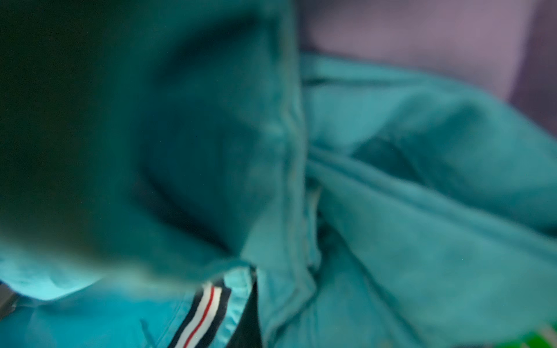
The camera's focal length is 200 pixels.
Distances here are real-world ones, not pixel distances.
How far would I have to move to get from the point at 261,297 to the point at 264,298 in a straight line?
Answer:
0.1 centimeters.
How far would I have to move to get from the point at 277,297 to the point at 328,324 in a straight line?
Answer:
2.1 centimeters.
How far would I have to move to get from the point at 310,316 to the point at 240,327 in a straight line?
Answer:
2.4 centimeters.
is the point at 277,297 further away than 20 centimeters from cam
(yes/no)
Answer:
No.
